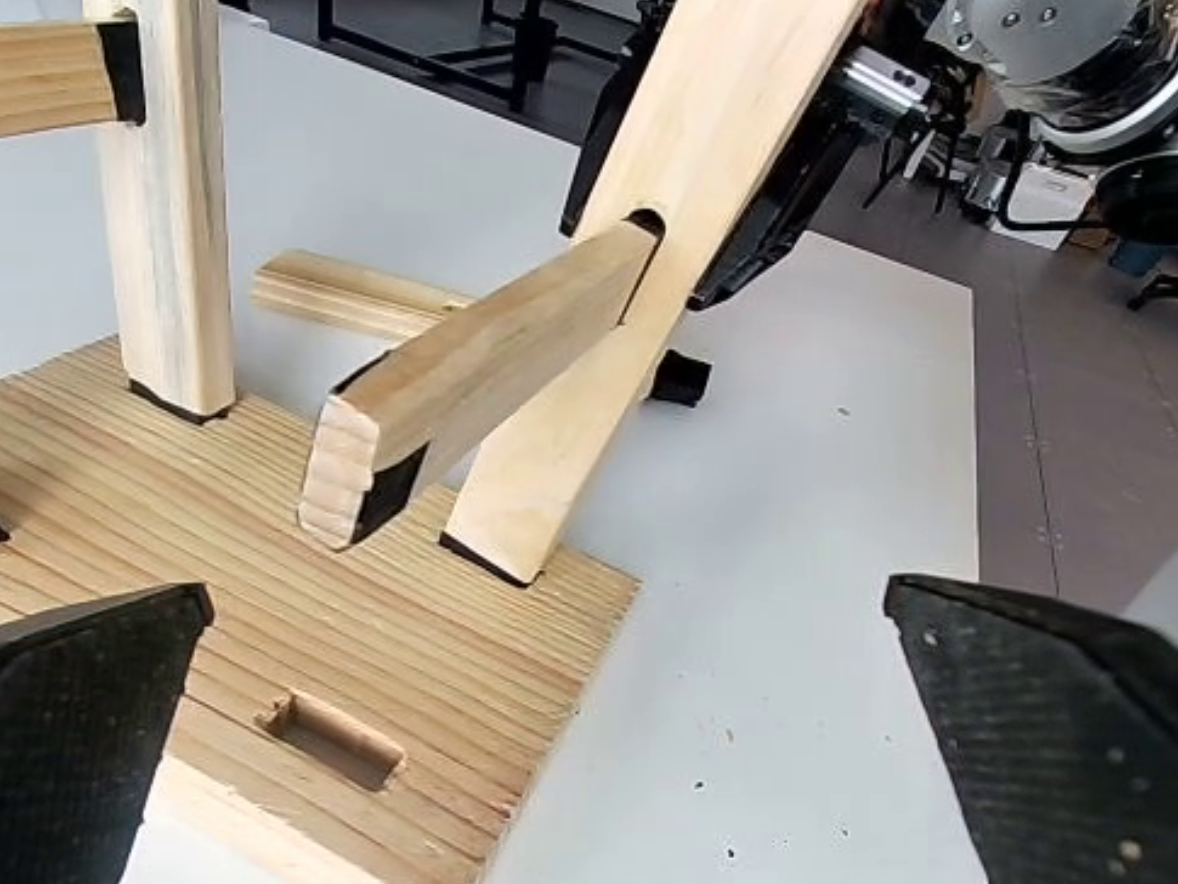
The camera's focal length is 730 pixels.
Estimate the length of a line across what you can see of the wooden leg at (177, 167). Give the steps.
True span: about 3.5 cm
Edge pixels: (103, 172), (222, 165)
Span in pixels = sqrt((222 - 103)^2 + (172 - 165)^2) = 119 px
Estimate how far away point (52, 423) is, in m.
0.242
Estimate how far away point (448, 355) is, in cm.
12.5
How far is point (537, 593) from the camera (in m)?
0.241
